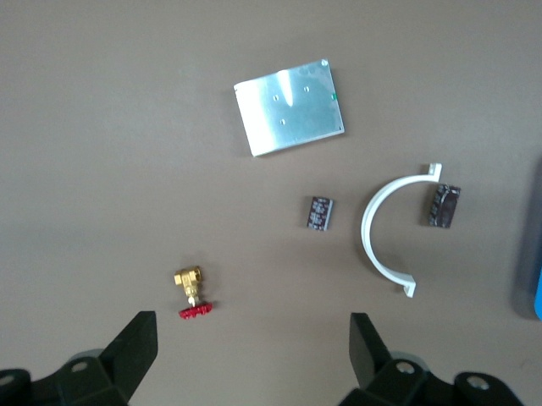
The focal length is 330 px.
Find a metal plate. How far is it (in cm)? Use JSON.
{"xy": [290, 108], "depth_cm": 44.3}
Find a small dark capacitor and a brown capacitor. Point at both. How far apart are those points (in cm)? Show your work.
Small dark capacitor: at (320, 213), depth ≈ 47.2 cm
Brown capacitor: at (443, 207), depth ≈ 46.3 cm
Gap across the image ≈ 17.3 cm
Depth gap = 47.2 - 46.3 = 0.9 cm
Total distance = sqrt(gap across the image^2 + depth gap^2) = sqrt(17.3^2 + 0.9^2) = 17.3 cm
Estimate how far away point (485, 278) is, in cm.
50.2
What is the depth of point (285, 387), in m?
0.55
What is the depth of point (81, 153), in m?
0.50
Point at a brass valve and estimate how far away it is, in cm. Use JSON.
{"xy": [190, 288], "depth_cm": 50.4}
